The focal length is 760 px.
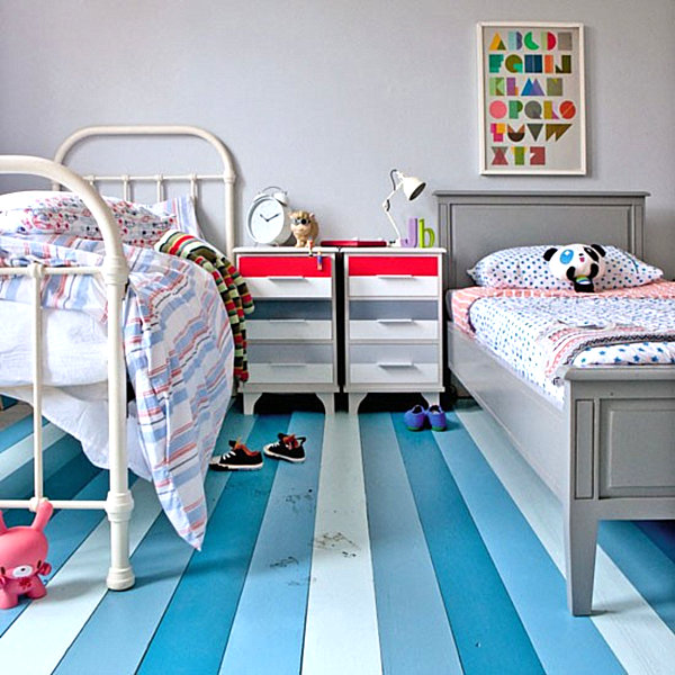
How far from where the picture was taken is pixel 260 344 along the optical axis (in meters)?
3.13

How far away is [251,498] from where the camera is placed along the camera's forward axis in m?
2.04

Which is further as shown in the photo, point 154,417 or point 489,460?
point 489,460

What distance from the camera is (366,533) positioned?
177 centimetres

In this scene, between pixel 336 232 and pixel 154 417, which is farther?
pixel 336 232

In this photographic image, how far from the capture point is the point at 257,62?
346 cm

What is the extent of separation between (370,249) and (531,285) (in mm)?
672

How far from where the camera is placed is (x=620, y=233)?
3453 mm

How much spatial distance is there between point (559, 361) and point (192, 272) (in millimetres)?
1160

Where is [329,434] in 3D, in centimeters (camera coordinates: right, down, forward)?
(-3, 36, 280)

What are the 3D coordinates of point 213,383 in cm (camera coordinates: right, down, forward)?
(-34, 13, 211)

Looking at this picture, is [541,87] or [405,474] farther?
[541,87]

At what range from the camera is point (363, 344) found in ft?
10.3

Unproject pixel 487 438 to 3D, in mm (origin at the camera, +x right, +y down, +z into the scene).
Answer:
(531, 356, 2695)

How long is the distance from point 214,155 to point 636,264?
1.91 metres

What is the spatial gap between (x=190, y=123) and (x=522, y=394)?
229 cm

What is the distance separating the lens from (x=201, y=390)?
6.21 feet

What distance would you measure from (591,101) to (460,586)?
274cm

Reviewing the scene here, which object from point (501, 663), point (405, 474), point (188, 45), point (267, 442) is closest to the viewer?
point (501, 663)

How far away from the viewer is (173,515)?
150 cm

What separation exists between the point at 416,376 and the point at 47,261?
6.04 ft

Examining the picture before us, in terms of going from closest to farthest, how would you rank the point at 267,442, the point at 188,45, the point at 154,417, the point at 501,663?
the point at 501,663
the point at 154,417
the point at 267,442
the point at 188,45

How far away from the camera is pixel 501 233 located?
3451mm
